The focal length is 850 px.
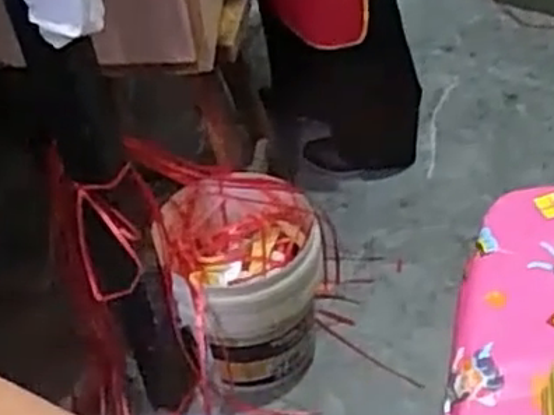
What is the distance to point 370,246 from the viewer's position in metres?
1.581

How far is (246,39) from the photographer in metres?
1.836

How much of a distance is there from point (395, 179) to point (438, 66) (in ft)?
1.280

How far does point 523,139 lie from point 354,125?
35.9 cm

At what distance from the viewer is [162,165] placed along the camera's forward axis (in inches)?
48.67

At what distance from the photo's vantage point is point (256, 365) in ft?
4.378

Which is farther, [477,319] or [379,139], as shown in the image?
[379,139]

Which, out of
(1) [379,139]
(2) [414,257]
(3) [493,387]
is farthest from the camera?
(1) [379,139]

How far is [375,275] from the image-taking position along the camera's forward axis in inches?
60.91

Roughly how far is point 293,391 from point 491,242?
2.816 feet

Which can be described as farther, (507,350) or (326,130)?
(326,130)

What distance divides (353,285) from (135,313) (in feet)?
1.396

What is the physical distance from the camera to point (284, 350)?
4.365 ft

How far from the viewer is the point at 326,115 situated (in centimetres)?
176.9

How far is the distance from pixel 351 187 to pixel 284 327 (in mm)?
510

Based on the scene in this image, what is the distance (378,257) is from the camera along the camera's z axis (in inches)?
61.74

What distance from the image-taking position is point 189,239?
1381 millimetres

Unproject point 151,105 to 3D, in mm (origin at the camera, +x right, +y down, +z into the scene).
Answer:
(-218, -178, 1568)

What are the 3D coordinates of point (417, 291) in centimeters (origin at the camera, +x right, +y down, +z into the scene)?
(25.3, 15.1, 151.6)

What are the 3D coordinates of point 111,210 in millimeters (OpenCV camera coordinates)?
(-200, 5, 1070)

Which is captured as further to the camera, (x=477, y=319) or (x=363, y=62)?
(x=363, y=62)

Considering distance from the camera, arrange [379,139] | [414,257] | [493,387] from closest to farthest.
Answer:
[493,387]
[414,257]
[379,139]

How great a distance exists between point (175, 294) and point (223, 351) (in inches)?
5.08
